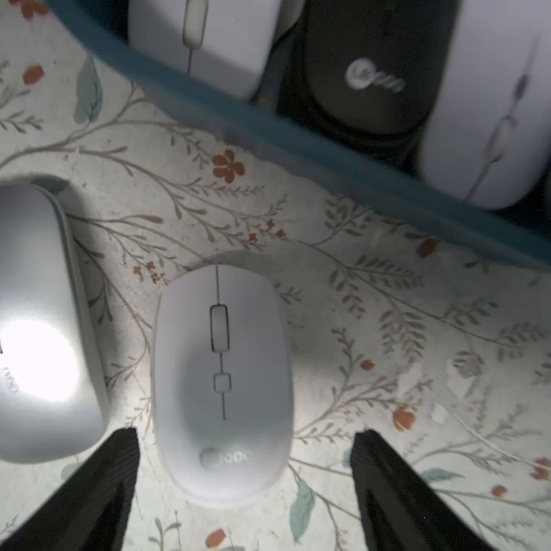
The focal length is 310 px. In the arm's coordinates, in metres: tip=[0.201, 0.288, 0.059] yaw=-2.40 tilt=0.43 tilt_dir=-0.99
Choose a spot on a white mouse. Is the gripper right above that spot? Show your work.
White mouse: at (221, 349)
Going straight down, the gripper lands at: (247, 409)
Offset right in the image ≈ -0.010 m
Offset up in the image ≈ 0.021 m
Image right, in the arm's axes = (cos(yaw), sin(yaw)) = (cos(-2.40), sin(-2.40)) = (-0.737, -0.675)
Image up, in the arm's axes = (-sin(yaw), cos(yaw)) = (0.675, -0.737)
Move = offset right × image right + offset up × image up = -0.010 × (-0.737, -0.675) + 0.021 × (0.675, -0.737) = (0.022, -0.009) m
New position = tip + move = (0.201, 0.288) + (0.022, -0.009) = (0.223, 0.279) m
Distance to move = √(0.022² + (-0.009)²) = 0.024 m
Lined up (within 0.02 m)? 0.024 ≥ 0.02, so no
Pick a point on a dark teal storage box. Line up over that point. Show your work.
Dark teal storage box: at (508, 239)
Going straight down, the gripper lands at: (247, 409)
Offset right in the image ≈ 0.067 m
Offset up in the image ≈ 0.059 m
Image right, in the arm's axes = (cos(yaw), sin(yaw)) = (cos(-2.40), sin(-2.40)) = (-0.737, -0.675)
Image up, in the arm's axes = (-sin(yaw), cos(yaw)) = (0.675, -0.737)
Move = offset right × image right + offset up × image up = 0.067 × (-0.737, -0.675) + 0.059 × (0.675, -0.737) = (-0.010, -0.089) m
New position = tip + move = (0.201, 0.288) + (-0.010, -0.089) = (0.191, 0.199) m
Distance to move = √((-0.010)² + (-0.089)²) = 0.090 m
Lined up to begin with (within 0.02 m)? 0.090 ≥ 0.02, so no
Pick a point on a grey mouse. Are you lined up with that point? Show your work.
Grey mouse: at (10, 322)
Going straight down, the gripper lands at: (247, 409)
Offset right in the image ≈ -0.088 m
Offset up in the image ≈ 0.031 m
Image right, in the arm's axes = (cos(yaw), sin(yaw)) = (cos(-2.40), sin(-2.40)) = (-0.737, -0.675)
Image up, in the arm's axes = (-sin(yaw), cos(yaw)) = (0.675, -0.737)
Move = offset right × image right + offset up × image up = -0.088 × (-0.737, -0.675) + 0.031 × (0.675, -0.737) = (0.086, 0.037) m
New position = tip + move = (0.201, 0.288) + (0.086, 0.037) = (0.287, 0.325) m
Distance to move = √(0.086² + 0.037²) = 0.094 m
Lined up (within 0.02 m)? 0.094 ≥ 0.02, so no
